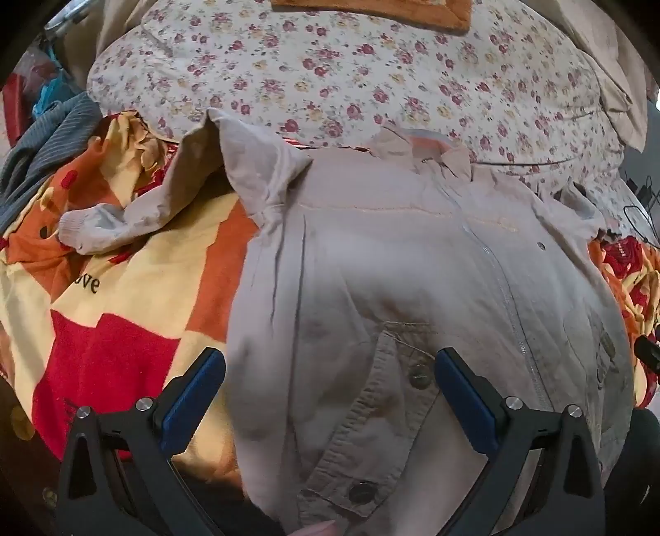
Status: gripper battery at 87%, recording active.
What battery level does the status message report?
87%
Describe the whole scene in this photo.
A light beige jacket with a zip and buttoned flaps is spread out over a colorful blanket in orange, red and yellow. Behind it is fabric with a small floral print, with more cloth items around the edges. Two dark gripper jaws with blue pads reach in from the bottom of the view.
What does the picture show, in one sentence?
A gripper with blue-padded jaws is positioned over a pale beige jacket lying among patterned fabrics.
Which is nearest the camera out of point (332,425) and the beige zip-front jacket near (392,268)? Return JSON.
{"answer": "point (332,425)"}
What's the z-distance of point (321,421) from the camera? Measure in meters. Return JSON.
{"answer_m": 0.128}
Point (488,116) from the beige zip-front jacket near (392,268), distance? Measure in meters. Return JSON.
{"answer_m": 0.429}
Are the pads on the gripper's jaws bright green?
No, they are blue.
